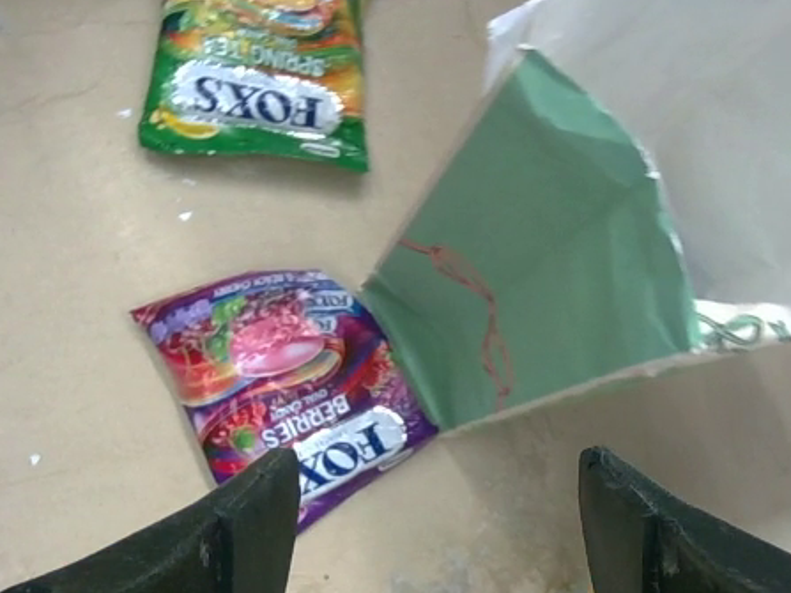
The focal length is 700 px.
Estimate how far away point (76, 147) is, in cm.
40.7
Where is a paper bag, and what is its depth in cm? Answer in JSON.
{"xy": [724, 151], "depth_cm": 39.8}
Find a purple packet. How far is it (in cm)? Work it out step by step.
Position in the image: (280, 363)
Endpoints: (229, 278), (348, 496)
Size in the image = sqrt((348 - 229)^2 + (496 - 278)^2) = 248 px
True size ≈ 14.4 cm
Depth = focal length * true size / size in the image = 700 * 14.4 / 248 = 40.6 cm
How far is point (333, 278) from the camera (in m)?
0.442
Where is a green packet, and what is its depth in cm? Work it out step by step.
Position in the image: (257, 68)
Endpoints: (159, 49), (362, 61)
Size in the image = sqrt((362 - 159)^2 + (61 - 49)^2) = 203 px
True size ≈ 12.0 cm
Depth = focal length * true size / size in the image = 700 * 12.0 / 203 = 41.4 cm
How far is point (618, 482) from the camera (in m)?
0.120
